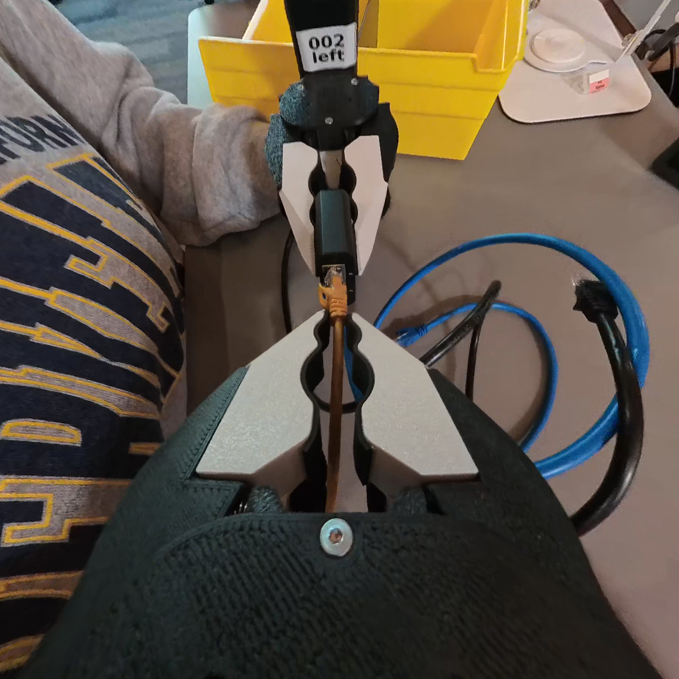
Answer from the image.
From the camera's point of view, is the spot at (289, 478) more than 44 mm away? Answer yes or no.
Yes
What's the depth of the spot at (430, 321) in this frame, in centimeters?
Its depth is about 26.9 cm.
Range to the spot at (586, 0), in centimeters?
Looks like 38.7 cm.
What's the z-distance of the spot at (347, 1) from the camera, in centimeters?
Maybe 16.5 cm.
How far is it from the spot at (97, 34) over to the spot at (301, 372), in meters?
The distance is about 2.751 m.
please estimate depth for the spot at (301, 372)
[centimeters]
It's about 9.4 cm away.
